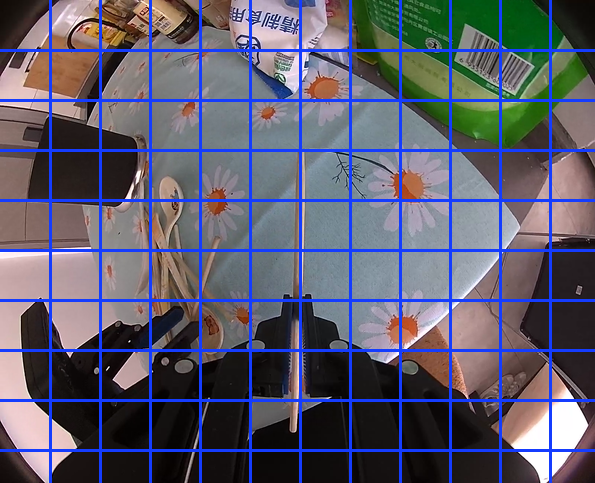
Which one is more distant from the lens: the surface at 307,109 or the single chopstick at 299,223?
the surface at 307,109
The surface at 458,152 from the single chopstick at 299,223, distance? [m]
0.125 m
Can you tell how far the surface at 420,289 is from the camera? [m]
0.136 m
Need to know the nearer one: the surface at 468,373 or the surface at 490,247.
the surface at 490,247
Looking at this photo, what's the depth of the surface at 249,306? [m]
0.186 m
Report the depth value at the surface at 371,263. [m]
0.149 m
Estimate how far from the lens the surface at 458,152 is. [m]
0.120 m
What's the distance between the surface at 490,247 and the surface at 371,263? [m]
0.091 m
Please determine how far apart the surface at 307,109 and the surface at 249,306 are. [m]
0.170 m
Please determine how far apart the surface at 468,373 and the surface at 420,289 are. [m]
1.104 m
